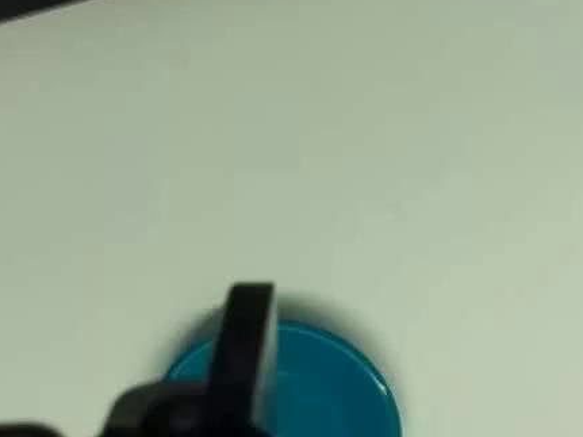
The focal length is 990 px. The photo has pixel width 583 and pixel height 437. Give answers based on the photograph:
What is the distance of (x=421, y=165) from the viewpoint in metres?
0.385

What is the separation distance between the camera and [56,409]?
1.363 ft

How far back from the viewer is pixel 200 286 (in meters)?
0.401

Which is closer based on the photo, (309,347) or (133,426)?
(133,426)

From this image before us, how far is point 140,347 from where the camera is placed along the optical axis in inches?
16.04

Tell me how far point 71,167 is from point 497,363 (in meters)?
0.187

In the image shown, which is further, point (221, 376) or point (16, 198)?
point (16, 198)

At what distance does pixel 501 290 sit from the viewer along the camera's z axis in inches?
15.35

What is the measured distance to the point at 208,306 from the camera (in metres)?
0.402

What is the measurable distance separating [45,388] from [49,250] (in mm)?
58

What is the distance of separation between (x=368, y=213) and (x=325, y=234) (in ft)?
0.063

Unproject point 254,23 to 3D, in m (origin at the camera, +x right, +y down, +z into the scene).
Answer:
(-0.014, -0.075, 0.383)

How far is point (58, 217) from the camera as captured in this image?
0.402 m

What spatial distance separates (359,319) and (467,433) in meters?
0.065

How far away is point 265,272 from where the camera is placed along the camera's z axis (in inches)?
15.65

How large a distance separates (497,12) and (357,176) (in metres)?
0.083

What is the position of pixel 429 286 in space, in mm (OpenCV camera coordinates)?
(55, 27, 392)

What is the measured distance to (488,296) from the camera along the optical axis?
391mm

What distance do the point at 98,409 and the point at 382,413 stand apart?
11.7 cm

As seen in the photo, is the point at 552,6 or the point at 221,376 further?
the point at 552,6

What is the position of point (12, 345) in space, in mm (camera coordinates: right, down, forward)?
(-113, 52, 412)
